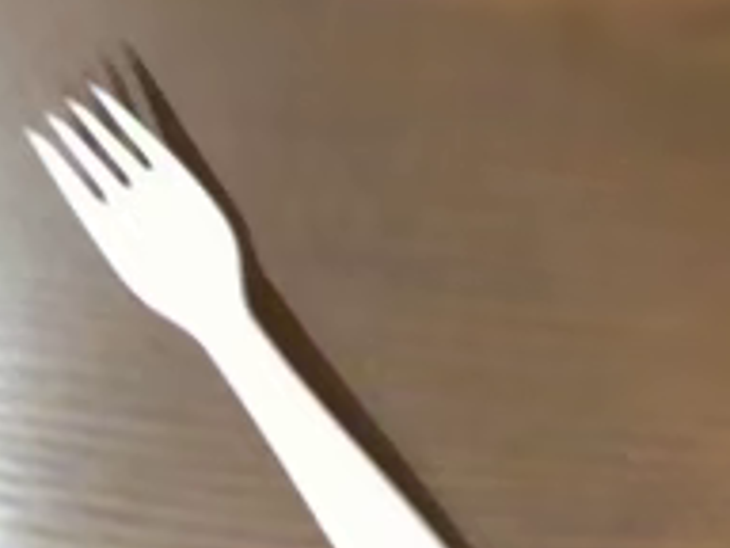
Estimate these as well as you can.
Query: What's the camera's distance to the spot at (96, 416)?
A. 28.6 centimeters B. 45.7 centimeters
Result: A. 28.6 centimeters
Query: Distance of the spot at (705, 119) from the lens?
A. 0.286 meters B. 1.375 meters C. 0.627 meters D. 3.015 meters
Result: A. 0.286 meters
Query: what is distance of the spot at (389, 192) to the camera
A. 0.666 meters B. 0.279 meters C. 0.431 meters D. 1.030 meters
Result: B. 0.279 meters
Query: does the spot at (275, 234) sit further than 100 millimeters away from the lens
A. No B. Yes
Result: B. Yes
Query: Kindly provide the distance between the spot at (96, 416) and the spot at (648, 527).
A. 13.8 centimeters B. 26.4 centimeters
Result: A. 13.8 centimeters
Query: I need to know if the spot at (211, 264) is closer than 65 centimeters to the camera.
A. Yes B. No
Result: A. Yes
